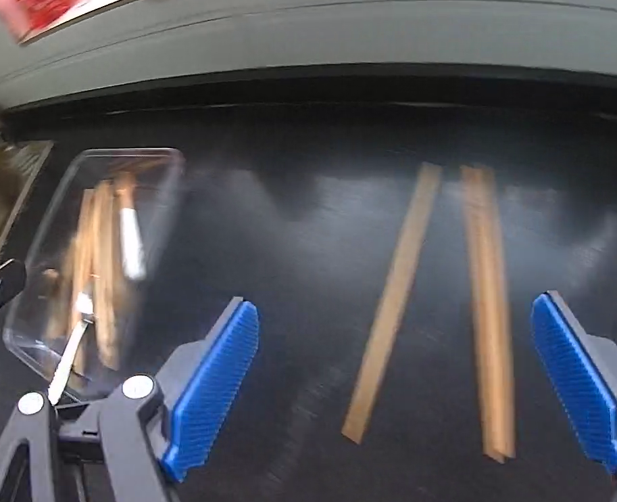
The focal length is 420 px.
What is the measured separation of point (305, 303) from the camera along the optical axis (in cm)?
34.5

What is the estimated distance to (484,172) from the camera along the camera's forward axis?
338mm

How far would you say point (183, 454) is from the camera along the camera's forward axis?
0.075m

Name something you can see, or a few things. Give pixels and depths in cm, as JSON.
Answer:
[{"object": "tray", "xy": [101, 172], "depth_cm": 49.7}]

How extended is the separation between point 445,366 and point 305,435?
0.119 meters

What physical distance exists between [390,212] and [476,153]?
9.8 cm

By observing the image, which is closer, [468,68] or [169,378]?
[169,378]

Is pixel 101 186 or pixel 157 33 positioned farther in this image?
pixel 101 186

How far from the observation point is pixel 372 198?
366mm

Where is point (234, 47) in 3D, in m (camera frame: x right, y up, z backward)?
(-0.092, 0.221, -0.420)

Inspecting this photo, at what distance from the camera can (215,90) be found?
0.480 m

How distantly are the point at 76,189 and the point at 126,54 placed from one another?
188 mm

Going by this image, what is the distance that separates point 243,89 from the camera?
0.461 meters

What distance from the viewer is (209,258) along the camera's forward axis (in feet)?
1.310

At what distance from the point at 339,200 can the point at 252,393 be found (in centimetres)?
18.7

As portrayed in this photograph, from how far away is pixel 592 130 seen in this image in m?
0.315

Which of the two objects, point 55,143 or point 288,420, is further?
point 55,143

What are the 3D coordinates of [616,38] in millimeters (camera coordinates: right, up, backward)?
(261, 181, -250)
